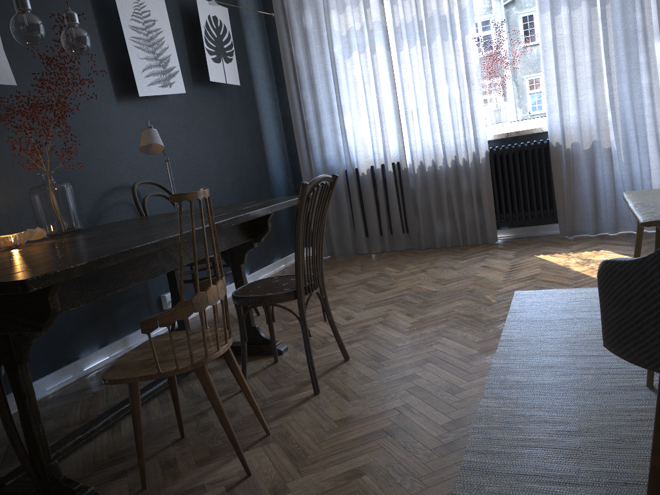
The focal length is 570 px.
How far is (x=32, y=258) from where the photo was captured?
1737 mm

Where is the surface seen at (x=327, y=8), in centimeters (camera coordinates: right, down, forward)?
(-2, -200, 460)

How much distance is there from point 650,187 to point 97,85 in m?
3.63

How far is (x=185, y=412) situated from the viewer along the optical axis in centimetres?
223

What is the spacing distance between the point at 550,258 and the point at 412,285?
3.07 feet

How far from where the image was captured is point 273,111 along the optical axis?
199 inches

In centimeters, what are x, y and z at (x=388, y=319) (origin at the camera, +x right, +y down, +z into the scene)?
(31, 33, 300)

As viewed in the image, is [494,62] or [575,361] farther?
[494,62]

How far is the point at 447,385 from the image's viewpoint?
2.09m

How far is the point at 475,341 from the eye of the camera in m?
2.48

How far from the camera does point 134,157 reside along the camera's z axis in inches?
134

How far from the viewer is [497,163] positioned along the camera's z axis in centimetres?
441

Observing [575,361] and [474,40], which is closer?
[575,361]

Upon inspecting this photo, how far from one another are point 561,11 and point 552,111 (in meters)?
0.68

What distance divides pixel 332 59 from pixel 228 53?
2.92 ft

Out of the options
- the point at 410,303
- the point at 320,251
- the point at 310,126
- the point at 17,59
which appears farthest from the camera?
the point at 310,126

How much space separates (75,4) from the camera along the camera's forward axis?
3083 mm

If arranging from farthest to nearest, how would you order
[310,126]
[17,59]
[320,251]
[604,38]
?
[310,126] → [604,38] → [17,59] → [320,251]

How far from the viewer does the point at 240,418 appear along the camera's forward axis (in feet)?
6.86

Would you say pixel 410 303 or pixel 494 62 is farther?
pixel 494 62

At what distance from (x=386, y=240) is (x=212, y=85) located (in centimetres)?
187

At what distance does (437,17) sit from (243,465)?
3728mm

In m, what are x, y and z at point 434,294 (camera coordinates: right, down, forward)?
(0.61, 0.22, 3.33)
